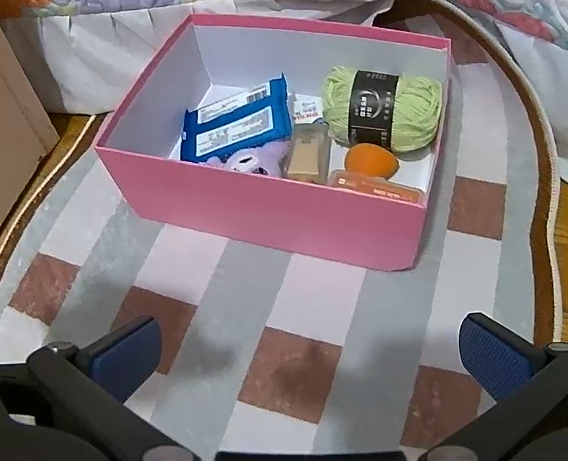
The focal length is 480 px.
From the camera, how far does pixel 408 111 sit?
42.3 centimetres

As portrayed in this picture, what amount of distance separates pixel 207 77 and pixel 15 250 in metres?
0.301

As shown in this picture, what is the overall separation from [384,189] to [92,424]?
37.7 centimetres

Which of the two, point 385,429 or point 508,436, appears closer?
point 508,436

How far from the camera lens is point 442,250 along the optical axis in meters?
0.420

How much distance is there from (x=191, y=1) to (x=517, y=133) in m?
0.382

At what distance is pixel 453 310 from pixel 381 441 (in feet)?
0.418

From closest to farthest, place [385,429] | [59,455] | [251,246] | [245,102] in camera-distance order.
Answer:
[59,455] → [385,429] → [251,246] → [245,102]

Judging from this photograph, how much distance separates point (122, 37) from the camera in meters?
0.515

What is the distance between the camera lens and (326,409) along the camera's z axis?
35.5cm

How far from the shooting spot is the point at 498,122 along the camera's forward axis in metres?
0.454

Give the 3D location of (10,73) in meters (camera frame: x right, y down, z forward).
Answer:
(-0.308, -0.171, 0.456)

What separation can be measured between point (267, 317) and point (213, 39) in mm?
309

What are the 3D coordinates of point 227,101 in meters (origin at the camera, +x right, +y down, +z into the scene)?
(-0.062, -0.138, 0.503)

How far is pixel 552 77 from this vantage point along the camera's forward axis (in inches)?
14.86

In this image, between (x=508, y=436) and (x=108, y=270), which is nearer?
(x=508, y=436)

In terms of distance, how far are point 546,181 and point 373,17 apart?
255mm

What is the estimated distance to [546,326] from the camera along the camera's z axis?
36.7 centimetres

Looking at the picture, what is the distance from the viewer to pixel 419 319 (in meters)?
0.388

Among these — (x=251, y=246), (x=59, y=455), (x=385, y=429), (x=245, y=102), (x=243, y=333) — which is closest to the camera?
(x=59, y=455)

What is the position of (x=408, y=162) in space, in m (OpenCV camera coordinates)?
(0.125, -0.068, 0.468)

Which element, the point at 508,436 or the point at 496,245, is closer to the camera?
the point at 508,436

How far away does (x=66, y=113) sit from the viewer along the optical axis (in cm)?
58.2
